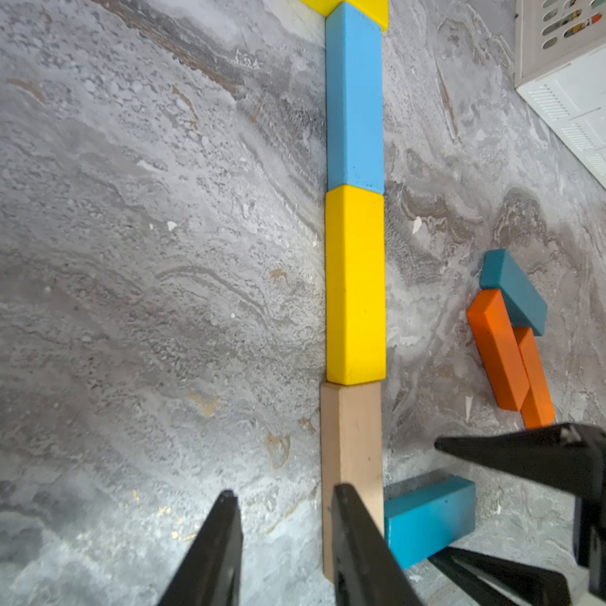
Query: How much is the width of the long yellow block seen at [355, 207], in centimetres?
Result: 3.0 centimetres
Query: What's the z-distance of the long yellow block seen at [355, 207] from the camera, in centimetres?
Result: 16.8 centimetres
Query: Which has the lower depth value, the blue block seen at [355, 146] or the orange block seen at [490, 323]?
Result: the blue block
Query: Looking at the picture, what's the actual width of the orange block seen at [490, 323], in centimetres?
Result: 2.9 centimetres
